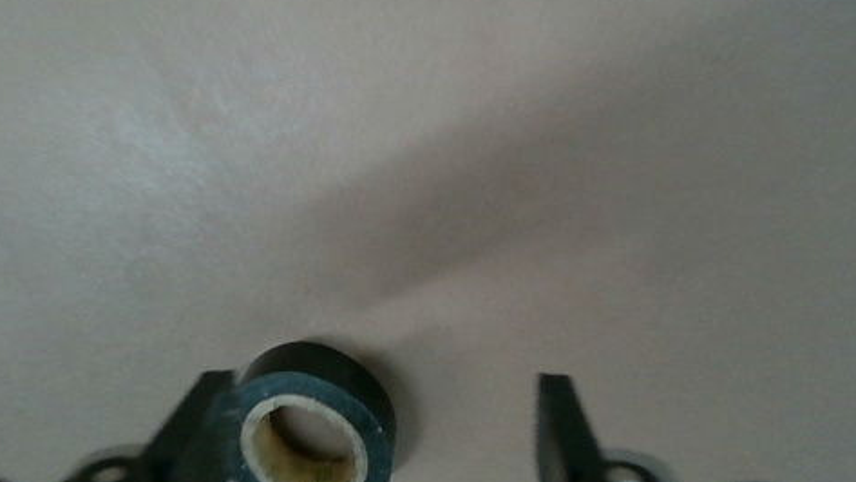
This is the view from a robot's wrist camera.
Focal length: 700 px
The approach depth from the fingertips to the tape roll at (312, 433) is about 0.059m.
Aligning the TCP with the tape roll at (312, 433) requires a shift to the left.
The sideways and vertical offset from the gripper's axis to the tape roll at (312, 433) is 0.028m left and 0.029m down.
